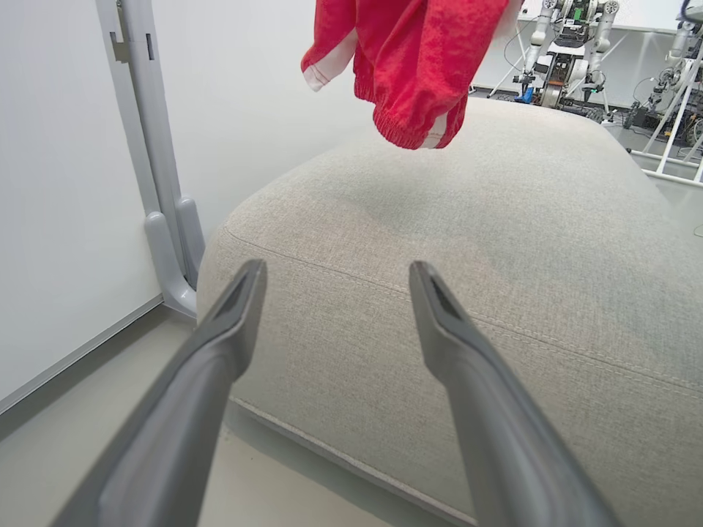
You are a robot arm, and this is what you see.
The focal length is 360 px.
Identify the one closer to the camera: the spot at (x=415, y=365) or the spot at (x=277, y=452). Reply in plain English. Of the spot at (x=415, y=365) and the spot at (x=277, y=452), nearest the camera position is the spot at (x=415, y=365).
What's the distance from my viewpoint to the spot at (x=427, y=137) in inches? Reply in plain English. The z-distance from the camera to the spot at (x=427, y=137) is 12.4 inches.
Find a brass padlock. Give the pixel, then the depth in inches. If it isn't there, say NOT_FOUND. NOT_FOUND
